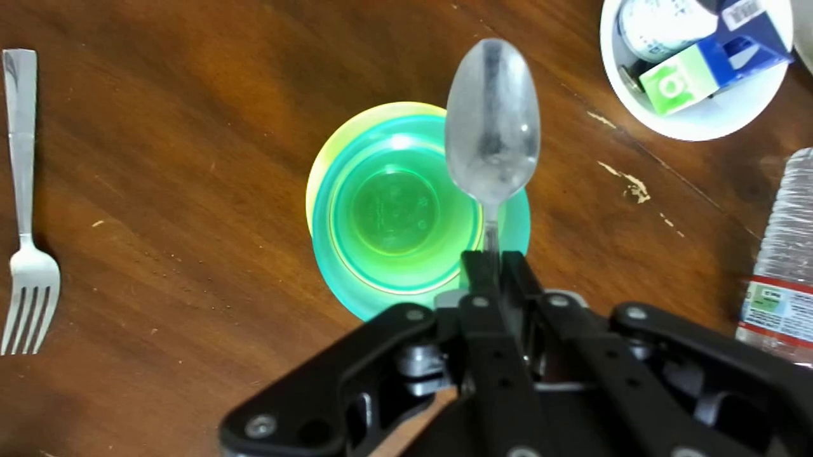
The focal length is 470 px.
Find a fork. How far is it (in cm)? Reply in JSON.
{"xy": [23, 216], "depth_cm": 29.0}
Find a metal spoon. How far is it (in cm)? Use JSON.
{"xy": [492, 127], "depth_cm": 17.1}
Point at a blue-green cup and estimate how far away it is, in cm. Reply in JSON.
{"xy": [394, 212], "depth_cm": 31.3}
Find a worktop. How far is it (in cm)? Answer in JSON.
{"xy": [159, 285], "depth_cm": 30.7}
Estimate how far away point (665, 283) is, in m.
0.351
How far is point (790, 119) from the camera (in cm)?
35.3
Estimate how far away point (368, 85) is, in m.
0.314
